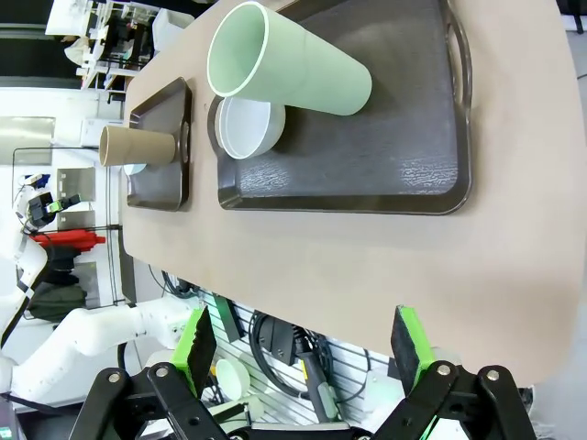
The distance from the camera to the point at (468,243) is twenty-eight centimetres.
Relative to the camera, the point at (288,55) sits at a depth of twenty-four centimetres.
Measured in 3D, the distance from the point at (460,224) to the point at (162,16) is two hundred eighty-four centimetres.
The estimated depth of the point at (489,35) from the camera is twenty-four centimetres.
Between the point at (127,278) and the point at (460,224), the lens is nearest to the point at (460,224).
